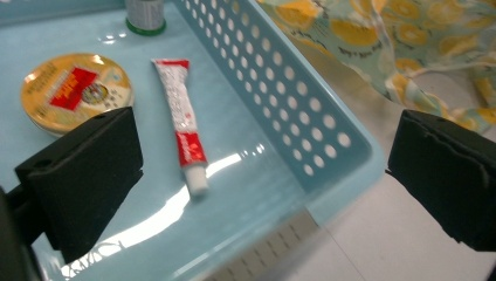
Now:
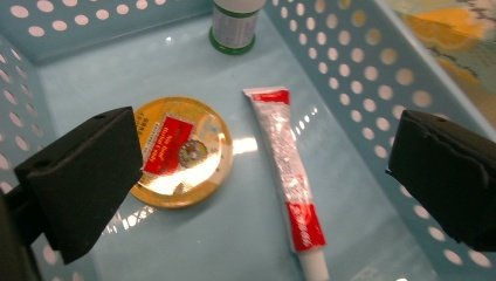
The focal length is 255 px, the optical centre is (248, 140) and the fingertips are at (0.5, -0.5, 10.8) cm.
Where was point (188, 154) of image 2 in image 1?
[91, 93]
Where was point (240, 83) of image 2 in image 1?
[149, 55]
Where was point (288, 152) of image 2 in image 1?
[179, 97]
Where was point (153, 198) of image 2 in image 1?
[56, 125]
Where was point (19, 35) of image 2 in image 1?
out of view
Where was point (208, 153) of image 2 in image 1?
[109, 94]
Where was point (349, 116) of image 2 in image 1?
[235, 76]
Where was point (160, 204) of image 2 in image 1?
[61, 129]
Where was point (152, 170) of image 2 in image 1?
[57, 104]
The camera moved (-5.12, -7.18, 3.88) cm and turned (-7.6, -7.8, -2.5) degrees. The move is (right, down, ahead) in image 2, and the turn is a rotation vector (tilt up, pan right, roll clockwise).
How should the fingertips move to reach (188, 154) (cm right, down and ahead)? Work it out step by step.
In image 1: (91, 93)
Lens distortion: small
Corrected for the turn = (91, 93) rotated by (7.6, 7.8, 2.5) degrees = (134, 56)
Shift in y = 56 - 154 = -98 px
Pixels from centre = 56 - 140 = -84 px
Depth = (focal length * move down - pixels from centre * move ahead) / shift = (255 * (-7.18) - (-84) * 3.88) / (-98) = (-1830.9 - (-325.92)) / (-98) = -1504.98 / (-98) = 15.4 cm
Right of the camera = (x - centre x) * depth / focal length = (188 - 248) * 15.4 / 255 = -3.6 cm
Down from the camera = (y - centre y) * depth / focal length = (154 - 140) * 15.4 / 255 = 0.8 cm
From the fingertips = (right, down, depth) - fingertips = (-3.6, 0.8, 15.4) - (0.5, -0.5, 10.8) = (-4.1, 1.3, 4.6) cm
If I closed now, would that point be between the fingertips? no
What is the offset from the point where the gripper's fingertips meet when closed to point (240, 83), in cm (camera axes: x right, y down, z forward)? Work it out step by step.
In image 1: (149, 55)
Lens distortion: small
Corrected for the turn = (149, 55) rotated by (7.6, 7.8, 2.5) degrees = (187, 16)
Shift in y = 16 - 83 = -67 px
Pixels from centre = 16 - 140 = -124 px
Depth = (focal length * move down - pixels from centre * move ahead) / shift = (255 * (-7.18) - (-124) * 3.88) / (-67) = (-1830.9 - (-481.12)) / (-67) = -1349.78 / (-67) = 20.1 cm
Right of the camera = (x - centre x) * depth / focal length = (240 - 248) * 20.1 / 255 = -0.6 cm
Down from the camera = (y - centre y) * depth / focal length = (83 - 140) * 20.1 / 255 = -4.5 cm
From the fingertips = (right, down, depth) - fingertips = (-0.6, -4.5, 20.1) - (0.5, -0.5, 10.8) = (-1.1, -4.0, 9.3) cm
If I closed now, would that point be between the fingertips? no
